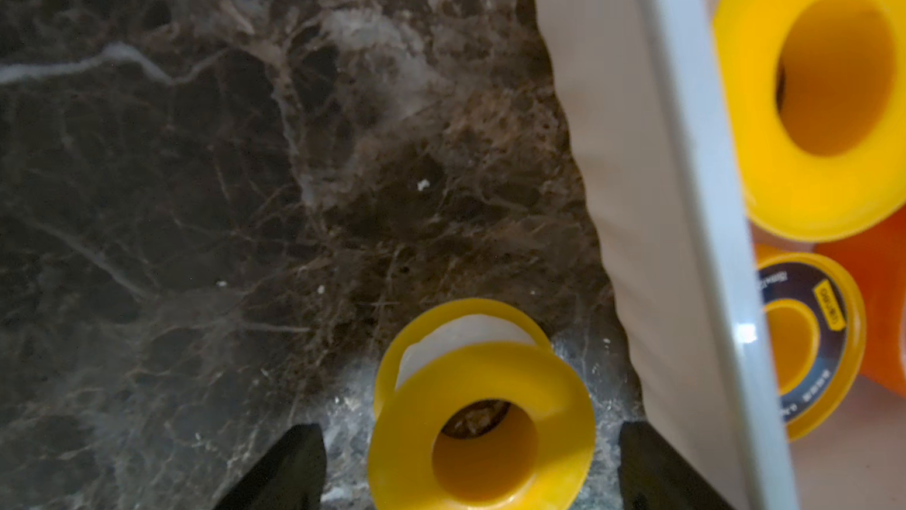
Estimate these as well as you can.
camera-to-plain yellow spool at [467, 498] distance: 3.9 inches.
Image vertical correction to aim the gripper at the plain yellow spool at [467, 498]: Down.
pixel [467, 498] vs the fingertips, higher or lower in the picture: Lower.
